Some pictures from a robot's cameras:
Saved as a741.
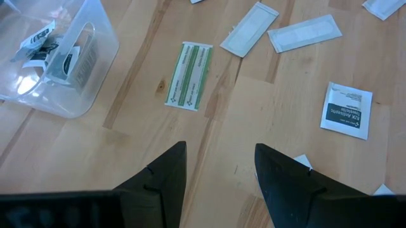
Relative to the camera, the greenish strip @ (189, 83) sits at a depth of 24.7 centimetres.
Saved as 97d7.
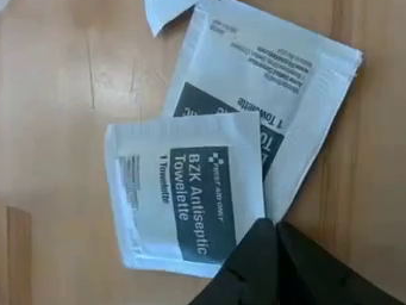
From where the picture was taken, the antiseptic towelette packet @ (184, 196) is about 12.1 centimetres away.
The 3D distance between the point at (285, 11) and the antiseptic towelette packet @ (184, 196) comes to 6.1 centimetres.
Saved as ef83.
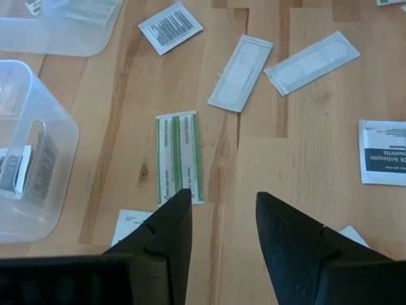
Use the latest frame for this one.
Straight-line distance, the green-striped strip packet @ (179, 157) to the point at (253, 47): 13.9 centimetres.
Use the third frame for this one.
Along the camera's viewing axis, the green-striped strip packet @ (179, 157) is 25.2 centimetres out.
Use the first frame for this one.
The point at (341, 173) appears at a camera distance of 20.9 centimetres.
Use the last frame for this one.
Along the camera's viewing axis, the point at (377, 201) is 21.8 centimetres out.
